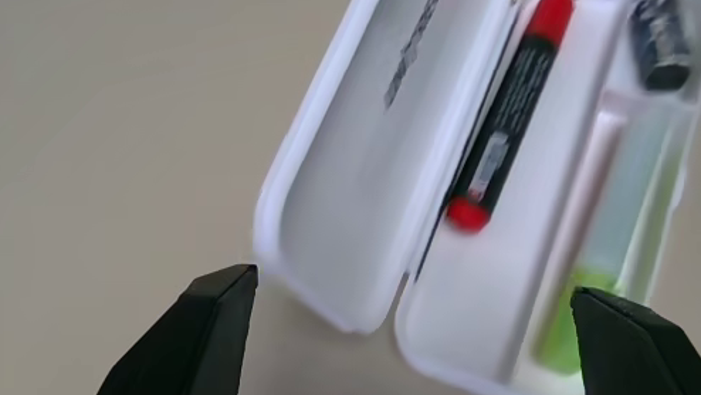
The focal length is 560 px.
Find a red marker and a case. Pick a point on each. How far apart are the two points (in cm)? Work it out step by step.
Red marker: pixel (486, 168), depth ≈ 22.2 cm
Case: pixel (351, 203), depth ≈ 17.8 cm
Gap across the image ≈ 5.5 cm
Depth gap = 22.2 - 17.8 = 4.4 cm
Straight-line distance = √(gap across the image² + depth gap²) = √(5.5² + 4.4²) = 7.0 cm
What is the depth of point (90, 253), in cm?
25.3
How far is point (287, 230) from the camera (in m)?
0.145
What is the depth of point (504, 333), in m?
0.212
